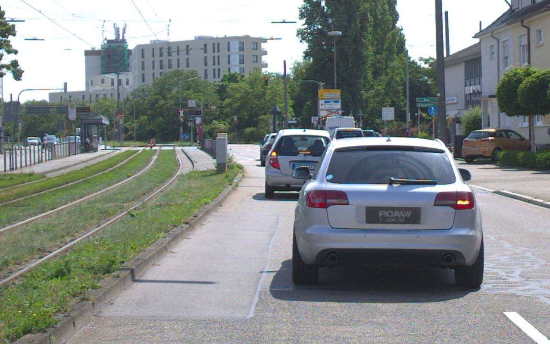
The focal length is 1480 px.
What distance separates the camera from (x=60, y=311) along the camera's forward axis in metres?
11.0

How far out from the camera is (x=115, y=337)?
10.9 meters

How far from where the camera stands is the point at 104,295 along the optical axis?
12.2 metres

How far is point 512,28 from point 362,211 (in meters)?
65.2

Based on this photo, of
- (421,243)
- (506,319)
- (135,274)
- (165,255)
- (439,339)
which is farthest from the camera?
(165,255)

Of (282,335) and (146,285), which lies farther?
(146,285)

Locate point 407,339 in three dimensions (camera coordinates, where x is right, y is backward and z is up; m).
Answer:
(0.97, -10.79, -1.22)

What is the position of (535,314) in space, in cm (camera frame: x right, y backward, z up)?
(217, -1228, -118)

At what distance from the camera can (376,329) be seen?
11.3 meters

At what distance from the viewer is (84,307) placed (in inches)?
456

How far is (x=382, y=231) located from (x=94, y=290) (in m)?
2.60

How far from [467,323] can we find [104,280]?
378 cm

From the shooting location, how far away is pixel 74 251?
60.3 ft

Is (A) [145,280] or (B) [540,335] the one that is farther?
(A) [145,280]

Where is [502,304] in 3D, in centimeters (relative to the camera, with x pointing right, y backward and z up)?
(202, -1302, -116)

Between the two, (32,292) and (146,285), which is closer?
(32,292)

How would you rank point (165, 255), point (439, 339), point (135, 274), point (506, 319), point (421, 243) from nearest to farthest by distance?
1. point (439, 339)
2. point (506, 319)
3. point (421, 243)
4. point (135, 274)
5. point (165, 255)

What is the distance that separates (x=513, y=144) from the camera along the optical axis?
65401mm

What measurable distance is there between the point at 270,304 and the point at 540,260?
5724 millimetres

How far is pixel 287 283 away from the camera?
48.3 feet

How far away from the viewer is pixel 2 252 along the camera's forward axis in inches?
720

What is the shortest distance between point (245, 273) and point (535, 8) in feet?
192

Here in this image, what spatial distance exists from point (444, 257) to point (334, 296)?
1156 millimetres
